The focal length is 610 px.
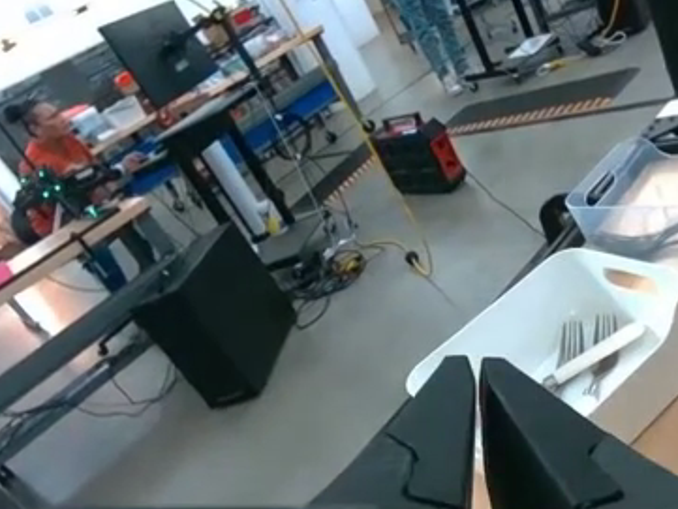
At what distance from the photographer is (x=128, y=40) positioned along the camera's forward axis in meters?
2.956

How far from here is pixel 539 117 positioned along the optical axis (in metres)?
3.551

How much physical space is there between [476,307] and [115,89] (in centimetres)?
406.4

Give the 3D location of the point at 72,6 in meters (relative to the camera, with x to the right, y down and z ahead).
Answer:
(-1.997, -1.877, 4.967)

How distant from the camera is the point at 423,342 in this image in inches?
87.91

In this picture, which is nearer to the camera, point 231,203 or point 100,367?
point 100,367

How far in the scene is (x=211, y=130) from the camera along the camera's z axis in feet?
10.947

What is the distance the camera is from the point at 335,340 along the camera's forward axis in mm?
2594

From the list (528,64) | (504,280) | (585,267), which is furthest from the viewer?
(528,64)

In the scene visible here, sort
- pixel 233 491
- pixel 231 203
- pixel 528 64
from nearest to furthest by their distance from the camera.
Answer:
1. pixel 233 491
2. pixel 231 203
3. pixel 528 64

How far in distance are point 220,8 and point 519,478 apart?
350.3 centimetres

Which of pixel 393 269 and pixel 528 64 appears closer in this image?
pixel 393 269

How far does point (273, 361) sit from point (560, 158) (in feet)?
5.572

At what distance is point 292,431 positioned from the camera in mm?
2193

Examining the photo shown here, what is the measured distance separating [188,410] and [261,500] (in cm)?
89.8

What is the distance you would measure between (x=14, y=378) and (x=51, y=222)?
1.030m

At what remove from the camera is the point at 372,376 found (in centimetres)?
222.6

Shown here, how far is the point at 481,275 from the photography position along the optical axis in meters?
2.427

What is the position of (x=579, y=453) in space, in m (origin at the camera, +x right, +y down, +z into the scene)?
(0.027, 0.023, 0.065)

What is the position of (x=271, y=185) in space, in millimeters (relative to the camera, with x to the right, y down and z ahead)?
(-387, -410, 3733)

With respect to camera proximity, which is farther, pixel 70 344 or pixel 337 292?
pixel 337 292

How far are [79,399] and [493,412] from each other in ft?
10.004

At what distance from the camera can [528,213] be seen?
2.650 meters
